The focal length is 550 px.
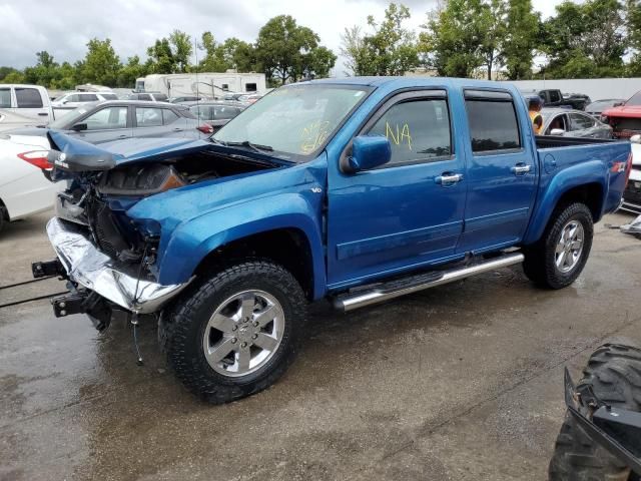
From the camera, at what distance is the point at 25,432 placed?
3021 millimetres

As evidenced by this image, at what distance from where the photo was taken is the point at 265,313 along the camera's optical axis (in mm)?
3293

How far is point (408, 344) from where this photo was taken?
13.6 feet

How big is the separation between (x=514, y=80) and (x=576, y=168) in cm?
3702

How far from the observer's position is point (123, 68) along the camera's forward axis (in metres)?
57.5

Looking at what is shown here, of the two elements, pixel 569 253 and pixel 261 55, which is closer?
pixel 569 253

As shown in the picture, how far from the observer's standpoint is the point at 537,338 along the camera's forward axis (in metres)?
4.30

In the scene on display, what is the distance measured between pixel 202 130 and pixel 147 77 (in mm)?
34506

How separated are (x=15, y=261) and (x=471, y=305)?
186 inches

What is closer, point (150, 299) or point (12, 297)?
point (150, 299)

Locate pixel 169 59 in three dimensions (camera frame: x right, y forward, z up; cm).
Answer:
(-1357, 4966, 1627)

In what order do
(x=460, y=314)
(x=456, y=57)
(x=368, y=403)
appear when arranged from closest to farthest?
(x=368, y=403), (x=460, y=314), (x=456, y=57)

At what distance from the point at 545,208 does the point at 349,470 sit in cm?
305

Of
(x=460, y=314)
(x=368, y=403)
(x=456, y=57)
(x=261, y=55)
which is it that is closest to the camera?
(x=368, y=403)

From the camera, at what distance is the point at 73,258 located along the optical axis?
3479 mm

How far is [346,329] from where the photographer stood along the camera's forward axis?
173 inches

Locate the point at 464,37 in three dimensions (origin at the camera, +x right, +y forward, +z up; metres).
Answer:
(9.47, 36.34, 13.36)

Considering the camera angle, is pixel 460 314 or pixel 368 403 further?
pixel 460 314

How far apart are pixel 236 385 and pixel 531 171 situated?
2.96 metres

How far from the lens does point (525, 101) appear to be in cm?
480

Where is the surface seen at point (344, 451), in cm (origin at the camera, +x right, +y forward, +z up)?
(12, 289, -111)

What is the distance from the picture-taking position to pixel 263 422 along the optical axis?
10.3 ft

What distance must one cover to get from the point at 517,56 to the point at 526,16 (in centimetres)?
252
